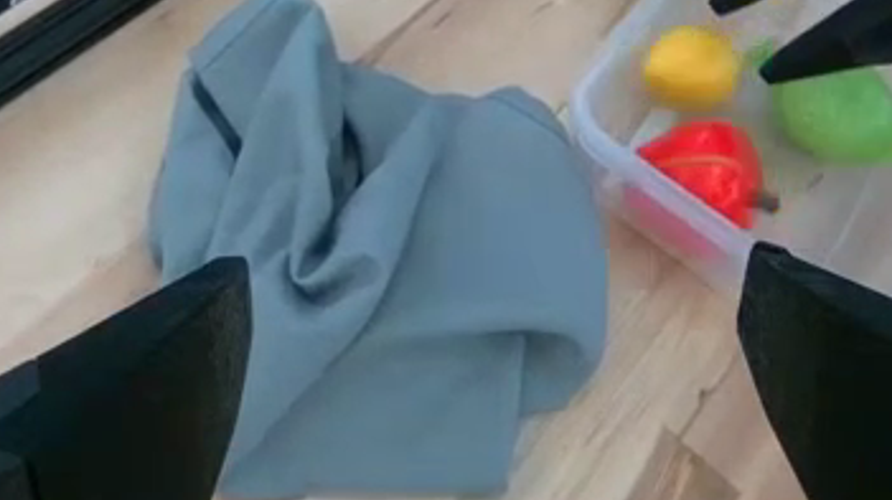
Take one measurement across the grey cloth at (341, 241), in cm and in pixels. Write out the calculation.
True span ≈ 18.5 cm
Edges: (153, 247), (600, 234)
Span in the image = √((600 - 153)² + (247 - 234)²) = 447 px
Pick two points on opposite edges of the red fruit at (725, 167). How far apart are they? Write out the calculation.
True span ≈ 5.2 cm
Edges: (669, 129), (766, 195)
Span in the image = √((766 - 669)² + (195 - 129)²) = 117 px
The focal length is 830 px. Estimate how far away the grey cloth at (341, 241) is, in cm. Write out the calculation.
Distance = focal length × true span / span in the image = 830 × 18.5 / 447 = 34.4 cm
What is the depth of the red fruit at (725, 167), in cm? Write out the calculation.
Distance = focal length × true span / span in the image = 830 × 5.2 / 117 = 36.9 cm
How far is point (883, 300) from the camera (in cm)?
8.7
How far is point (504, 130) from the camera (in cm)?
36.2
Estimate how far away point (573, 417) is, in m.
0.350
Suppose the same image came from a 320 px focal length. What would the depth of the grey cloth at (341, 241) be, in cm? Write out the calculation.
Distance = focal length × true span / span in the image = 320 × 18.5 / 447 = 13.2 cm
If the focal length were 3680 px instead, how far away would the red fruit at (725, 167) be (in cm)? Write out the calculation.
Distance = focal length × true span / span in the image = 3680 × 5.2 / 117 = 163.6 cm
